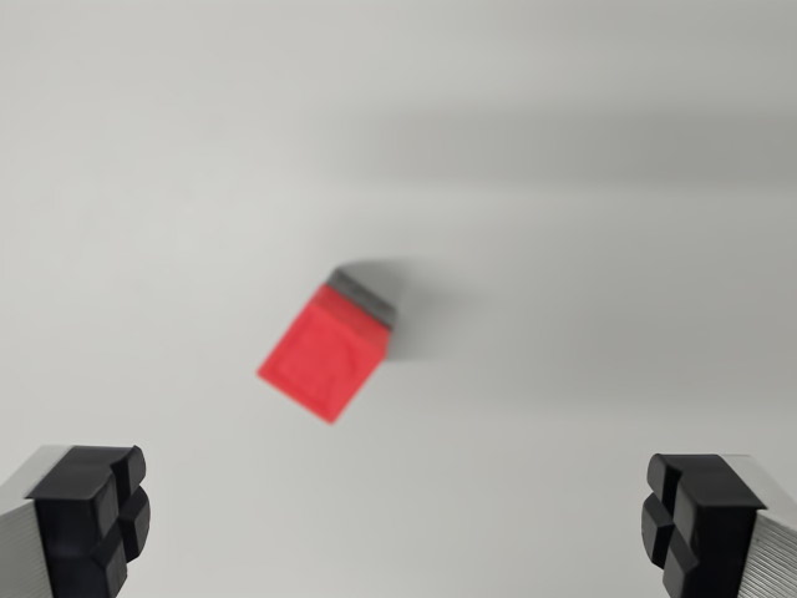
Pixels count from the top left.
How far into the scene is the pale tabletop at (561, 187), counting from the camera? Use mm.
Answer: 442 mm.
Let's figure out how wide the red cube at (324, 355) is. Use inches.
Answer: 2.1 in.
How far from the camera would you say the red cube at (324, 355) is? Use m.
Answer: 0.360 m.
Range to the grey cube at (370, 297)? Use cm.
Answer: 44.8 cm.
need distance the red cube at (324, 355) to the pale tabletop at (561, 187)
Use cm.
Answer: 20.7 cm.
